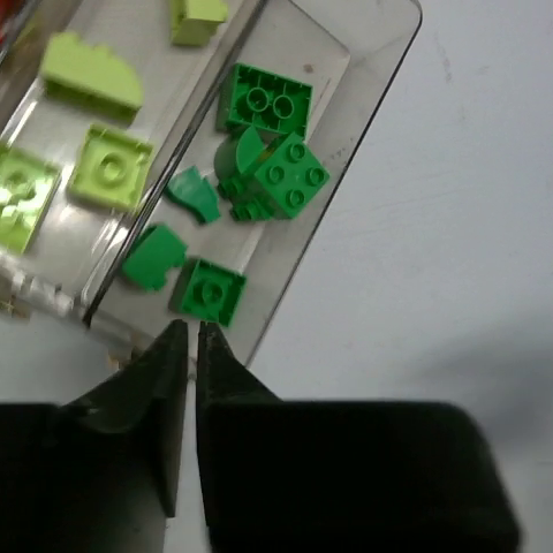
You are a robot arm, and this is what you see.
- If the dark green lego at (258, 98) stays put and the square green lego at (110, 173) is nudged sideways toward it, is the square green lego at (110, 173) nudged right or left?
[1] left [2] right
- 2
- Which vertical edge of the picture, left or right, is furthest from the square green lego at (110, 173)?
[1] left [2] right
- 2
- If I want a cropped picture showing the stray green brick at (207, 293) without the sloped green lego at (7, 204), should I cut from the right or left side?
[1] right [2] left
- 2
- Reading the image line by line, starting at the top like a page of text, which of the sloped green lego at (7, 204) or the dark green lego at (258, 98) comes later?
[1] the sloped green lego [2] the dark green lego
- 1
- Going left to right through the image, is the sloped green lego at (7, 204) the first of the sloped green lego at (7, 204) and the dark green lego at (258, 98) you would count?
[1] no [2] yes
- 2
